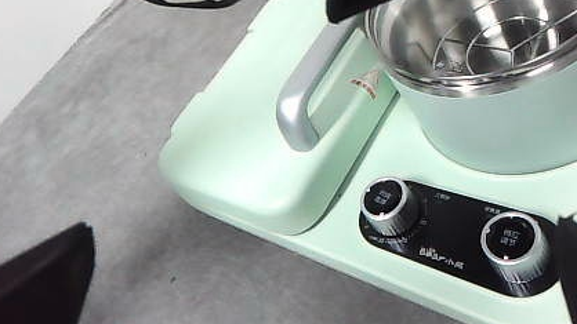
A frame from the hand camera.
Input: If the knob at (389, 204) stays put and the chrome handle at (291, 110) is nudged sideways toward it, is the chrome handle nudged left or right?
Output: right
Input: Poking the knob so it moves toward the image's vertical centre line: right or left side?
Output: right
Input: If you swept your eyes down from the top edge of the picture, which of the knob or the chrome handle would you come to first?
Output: the chrome handle
